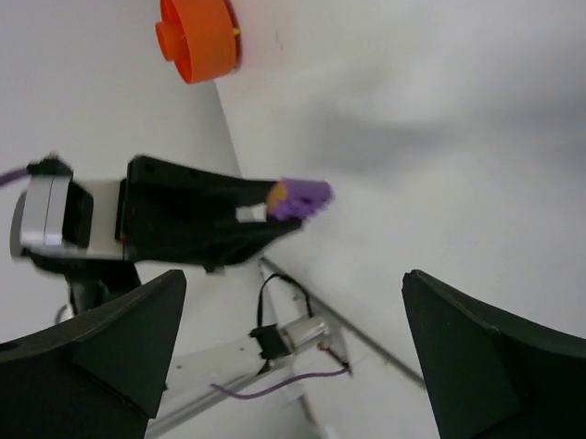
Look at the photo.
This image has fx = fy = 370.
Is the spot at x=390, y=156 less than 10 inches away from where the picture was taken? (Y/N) N.
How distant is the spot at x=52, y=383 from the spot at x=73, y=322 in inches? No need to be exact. Roughly 1 inch.
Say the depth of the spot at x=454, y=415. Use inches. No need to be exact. Roughly 4 inches.
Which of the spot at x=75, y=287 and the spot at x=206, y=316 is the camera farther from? The spot at x=206, y=316.
